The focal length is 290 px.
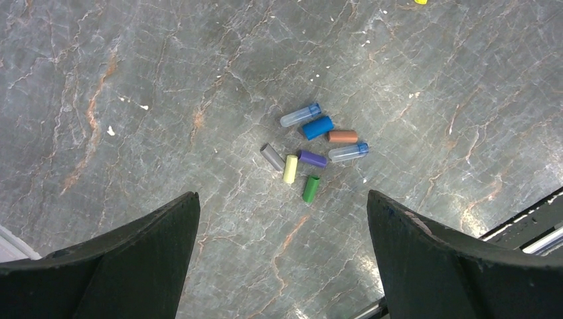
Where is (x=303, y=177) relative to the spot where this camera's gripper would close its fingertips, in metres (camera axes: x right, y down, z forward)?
(0.022, 0.001, 0.183)

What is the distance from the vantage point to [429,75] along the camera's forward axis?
11.95 inches

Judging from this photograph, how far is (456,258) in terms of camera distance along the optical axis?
0.230 feet

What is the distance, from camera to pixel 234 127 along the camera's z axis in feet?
1.024

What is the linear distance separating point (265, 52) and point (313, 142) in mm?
108

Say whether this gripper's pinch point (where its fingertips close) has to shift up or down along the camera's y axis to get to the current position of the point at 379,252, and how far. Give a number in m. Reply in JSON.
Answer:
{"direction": "down", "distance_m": 0.023}

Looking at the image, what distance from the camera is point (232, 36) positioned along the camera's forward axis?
0.935 ft

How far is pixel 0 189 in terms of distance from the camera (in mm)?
322

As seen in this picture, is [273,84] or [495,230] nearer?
[273,84]

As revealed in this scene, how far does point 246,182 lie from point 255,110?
83 millimetres

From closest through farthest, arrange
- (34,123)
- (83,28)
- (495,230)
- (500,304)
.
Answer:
(500,304) < (83,28) < (34,123) < (495,230)

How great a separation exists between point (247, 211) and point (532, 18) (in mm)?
365

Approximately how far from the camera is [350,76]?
30.1 cm

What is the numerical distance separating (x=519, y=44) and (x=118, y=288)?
0.397 metres

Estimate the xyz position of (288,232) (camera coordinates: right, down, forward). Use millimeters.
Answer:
(3, 89, 353)

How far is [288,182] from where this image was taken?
0.324 metres

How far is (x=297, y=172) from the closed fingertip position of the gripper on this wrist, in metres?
0.182

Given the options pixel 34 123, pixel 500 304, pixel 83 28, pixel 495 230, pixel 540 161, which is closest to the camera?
pixel 500 304

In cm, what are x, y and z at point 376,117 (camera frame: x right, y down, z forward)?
(10.0, -4.7, 31.5)

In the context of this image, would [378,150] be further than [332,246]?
No

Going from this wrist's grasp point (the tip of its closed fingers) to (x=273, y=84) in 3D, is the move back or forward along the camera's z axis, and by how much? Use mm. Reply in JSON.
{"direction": "forward", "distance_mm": 151}

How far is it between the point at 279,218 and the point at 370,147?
0.136 meters

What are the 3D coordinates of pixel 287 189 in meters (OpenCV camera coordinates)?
(0.002, 0.034, 0.336)

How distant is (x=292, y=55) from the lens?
11.52 inches

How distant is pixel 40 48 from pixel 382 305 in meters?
0.500

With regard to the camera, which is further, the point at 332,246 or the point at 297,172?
the point at 332,246

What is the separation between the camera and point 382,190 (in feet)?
1.121
